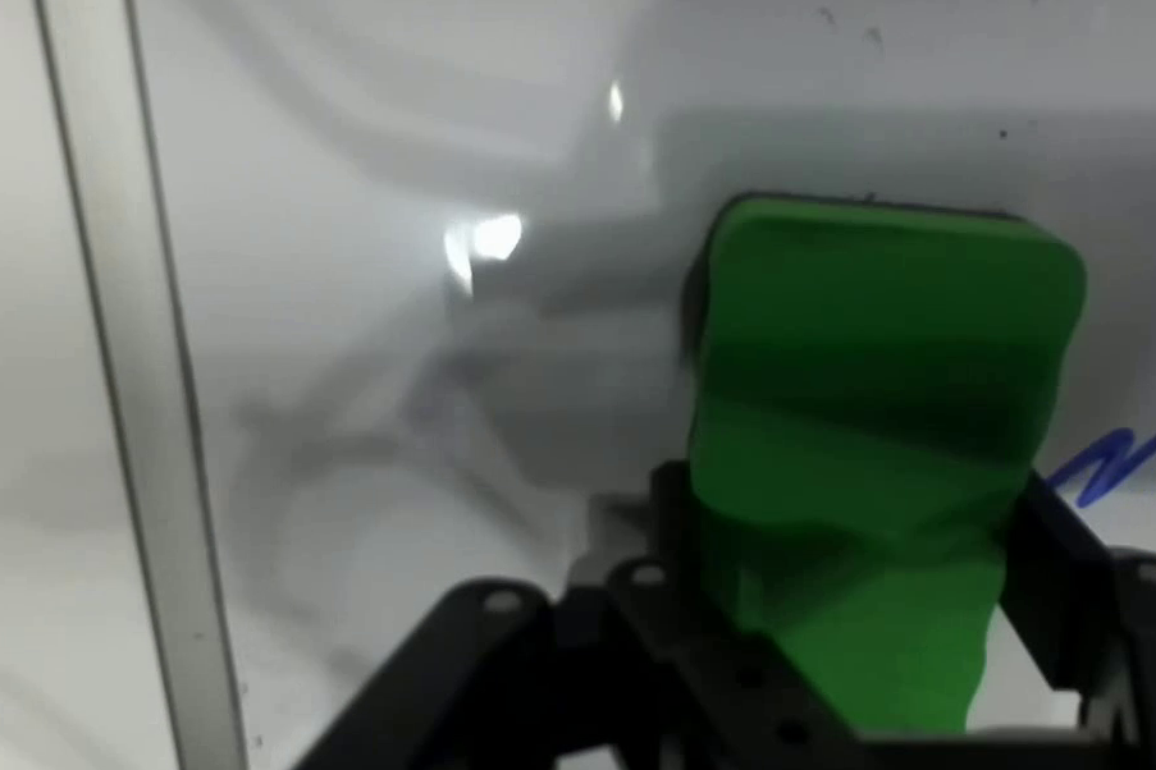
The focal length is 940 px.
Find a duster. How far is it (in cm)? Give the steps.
Location: (883, 406)
Edge pixels: (693, 407), (1018, 497)
Apparent size = sqrt((1018 - 693)^2 + (497 - 407)^2) = 337 px
Real size ≈ 5.4 cm
Distance from the camera = focal length * real size / apparent size = 940 * 5.4 / 337 = 15.1 cm
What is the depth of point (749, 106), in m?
0.143
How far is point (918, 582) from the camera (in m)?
0.153
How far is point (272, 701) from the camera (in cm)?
18.3
